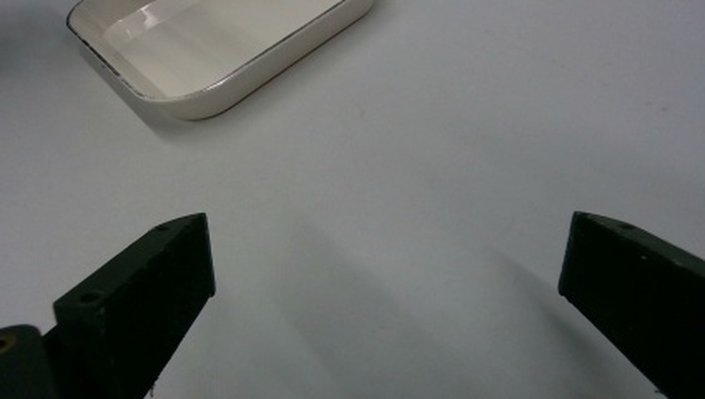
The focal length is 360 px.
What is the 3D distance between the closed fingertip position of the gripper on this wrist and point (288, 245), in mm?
35

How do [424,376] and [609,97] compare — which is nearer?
[424,376]

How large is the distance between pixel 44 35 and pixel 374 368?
30.2 cm

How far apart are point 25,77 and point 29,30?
6.2cm

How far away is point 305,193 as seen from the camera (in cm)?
13.8

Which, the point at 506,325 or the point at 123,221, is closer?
the point at 506,325

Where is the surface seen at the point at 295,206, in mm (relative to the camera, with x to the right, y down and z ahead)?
(-21, 3, 135)

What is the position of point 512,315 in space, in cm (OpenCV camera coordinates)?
(4.6, 3.3, 10.4)

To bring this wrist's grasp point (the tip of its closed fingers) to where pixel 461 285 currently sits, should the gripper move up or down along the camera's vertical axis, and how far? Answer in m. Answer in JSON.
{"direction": "down", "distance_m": 0.020}

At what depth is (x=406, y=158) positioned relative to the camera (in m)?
0.14

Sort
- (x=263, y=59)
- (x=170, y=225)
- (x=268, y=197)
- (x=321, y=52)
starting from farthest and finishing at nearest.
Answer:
(x=321, y=52) > (x=263, y=59) > (x=268, y=197) > (x=170, y=225)

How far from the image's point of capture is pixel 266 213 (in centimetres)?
13.5

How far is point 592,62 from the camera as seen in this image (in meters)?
0.16

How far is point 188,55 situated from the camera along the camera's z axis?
19.9 cm

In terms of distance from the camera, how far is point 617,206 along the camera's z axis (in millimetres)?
118

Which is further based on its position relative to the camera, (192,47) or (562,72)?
(192,47)

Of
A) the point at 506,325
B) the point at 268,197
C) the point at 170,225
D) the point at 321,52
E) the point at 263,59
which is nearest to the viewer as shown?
the point at 170,225

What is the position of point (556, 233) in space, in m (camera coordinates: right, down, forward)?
(0.066, 0.011, 0.116)

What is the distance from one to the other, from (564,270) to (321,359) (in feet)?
0.23

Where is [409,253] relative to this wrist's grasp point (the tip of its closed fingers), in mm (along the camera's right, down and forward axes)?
(10, 11, 6)

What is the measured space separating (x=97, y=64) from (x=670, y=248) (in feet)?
0.89

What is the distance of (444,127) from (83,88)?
0.20 m

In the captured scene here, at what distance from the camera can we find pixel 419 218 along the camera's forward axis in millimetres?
125

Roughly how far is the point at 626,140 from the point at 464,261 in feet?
0.26

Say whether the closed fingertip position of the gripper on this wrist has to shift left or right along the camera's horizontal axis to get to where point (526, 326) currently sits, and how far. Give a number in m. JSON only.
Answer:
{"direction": "right", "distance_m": 0.040}

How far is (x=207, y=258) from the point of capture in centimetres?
8.7

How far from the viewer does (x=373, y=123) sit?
154 millimetres
